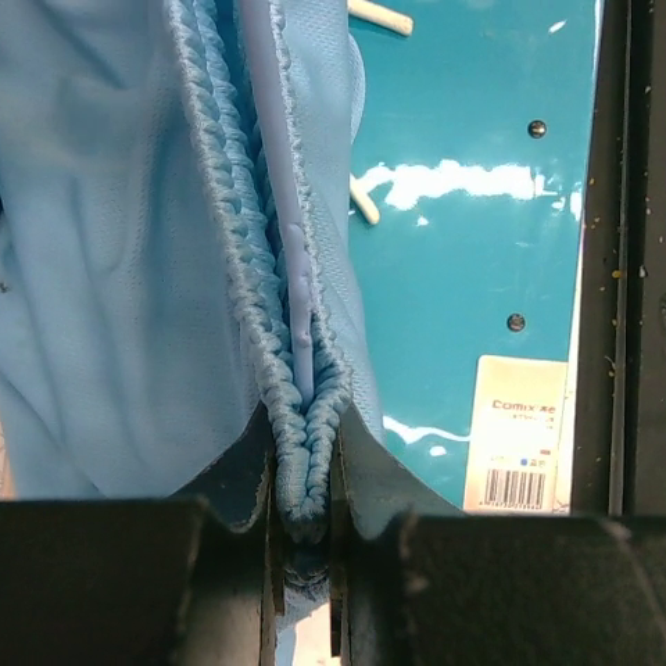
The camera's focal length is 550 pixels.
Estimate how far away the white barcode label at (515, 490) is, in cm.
24.8
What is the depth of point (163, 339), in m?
0.188
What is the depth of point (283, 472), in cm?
10.0
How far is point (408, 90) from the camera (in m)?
0.238
